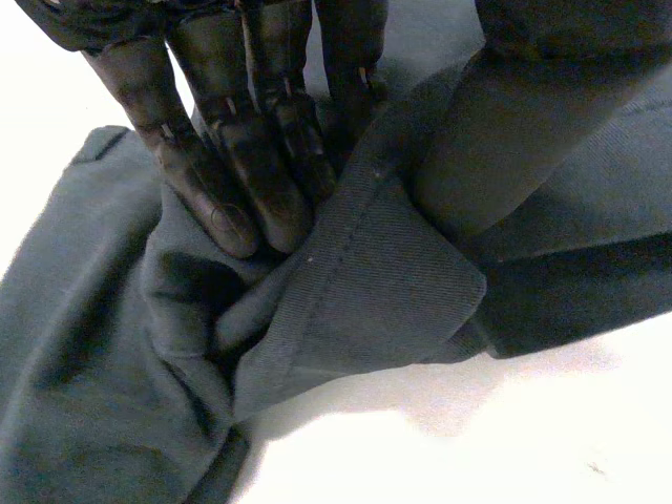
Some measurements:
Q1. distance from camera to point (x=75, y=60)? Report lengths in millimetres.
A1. 589 mm.

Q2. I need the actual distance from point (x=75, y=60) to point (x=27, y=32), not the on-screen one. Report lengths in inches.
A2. 2.3 in.

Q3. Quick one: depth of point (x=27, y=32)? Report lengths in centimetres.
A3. 54.8 cm.

